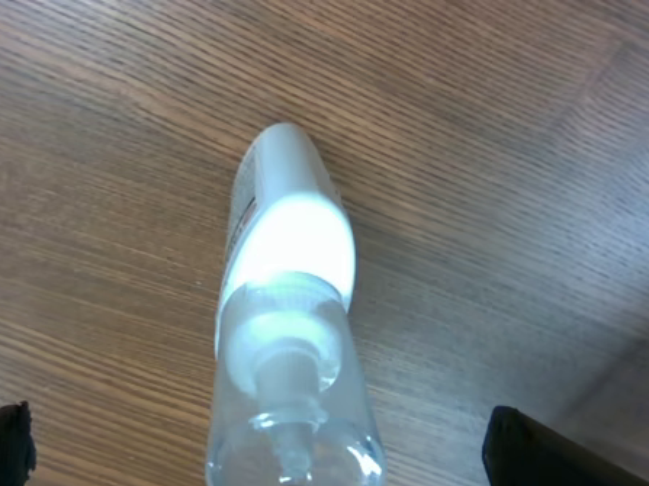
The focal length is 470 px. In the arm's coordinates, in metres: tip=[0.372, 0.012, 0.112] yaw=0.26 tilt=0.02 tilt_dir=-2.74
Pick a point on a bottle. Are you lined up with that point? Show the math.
Bottle: at (296, 459)
Where the gripper would land: (256, 428)
Offset right in the image ≈ 0.006 m
Offset up in the image ≈ 0.009 m (measured parallel to the ground, though from here the point appears below the landing spot)
Image right, in the arm's axes = (cos(yaw), sin(yaw)) = (cos(0.26), sin(0.26)) = (0.966, 0.257)
Image up, in the arm's axes = (-sin(yaw), cos(yaw)) = (-0.257, 0.966)
Move = offset right · image right + offset up · image up = 0.006 · (0.966, 0.257) + 0.009 · (-0.257, 0.966) = (0.003, 0.010) m
New position = tip + move = (0.372, 0.012) + (0.003, 0.010) = (0.375, 0.022) m
Length of the move = √(0.003² + 0.010²) = 0.010 m
Lined up (within 0.02 m)? 0.010 < 0.02, so yes
